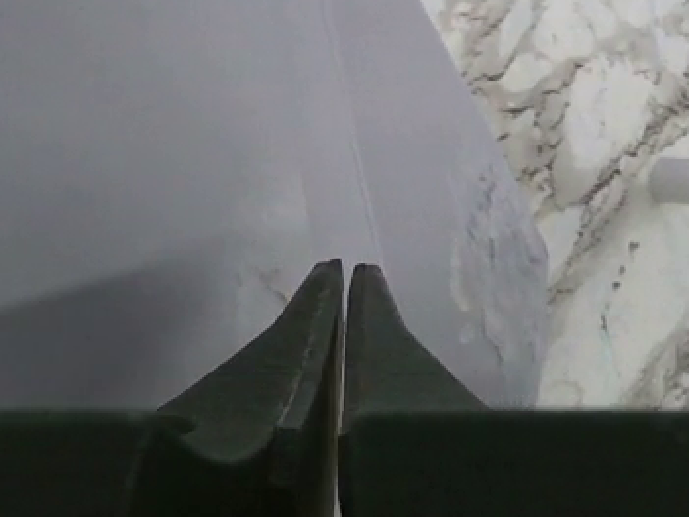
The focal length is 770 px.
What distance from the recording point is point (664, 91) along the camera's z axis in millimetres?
324

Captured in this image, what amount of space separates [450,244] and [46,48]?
134mm

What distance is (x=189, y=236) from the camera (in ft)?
0.584

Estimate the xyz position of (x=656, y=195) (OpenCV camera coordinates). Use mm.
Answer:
(136, -27, 327)

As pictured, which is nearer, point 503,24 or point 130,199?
point 130,199

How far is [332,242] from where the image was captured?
0.207 metres

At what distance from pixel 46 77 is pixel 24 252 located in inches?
1.36

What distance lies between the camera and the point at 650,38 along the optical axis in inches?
12.21

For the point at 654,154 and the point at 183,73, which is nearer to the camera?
the point at 183,73

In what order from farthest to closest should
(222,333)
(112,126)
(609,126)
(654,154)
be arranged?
(654,154) → (609,126) → (222,333) → (112,126)

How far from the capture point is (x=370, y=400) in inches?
3.34

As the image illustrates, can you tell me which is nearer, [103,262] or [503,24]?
[103,262]

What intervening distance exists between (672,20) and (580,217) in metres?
0.108

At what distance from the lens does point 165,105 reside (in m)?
0.169

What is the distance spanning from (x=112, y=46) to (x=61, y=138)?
22mm

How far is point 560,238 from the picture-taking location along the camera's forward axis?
0.929 feet

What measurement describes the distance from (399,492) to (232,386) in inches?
2.30

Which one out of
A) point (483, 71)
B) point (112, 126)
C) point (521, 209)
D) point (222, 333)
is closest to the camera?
point (112, 126)

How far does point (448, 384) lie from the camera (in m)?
0.089

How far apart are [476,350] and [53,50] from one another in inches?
6.38

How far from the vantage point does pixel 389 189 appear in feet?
0.718

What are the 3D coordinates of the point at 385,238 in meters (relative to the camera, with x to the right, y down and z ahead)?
(0.012, -0.006, 0.220)

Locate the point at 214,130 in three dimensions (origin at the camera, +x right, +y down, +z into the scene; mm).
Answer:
(-30, -30, 179)
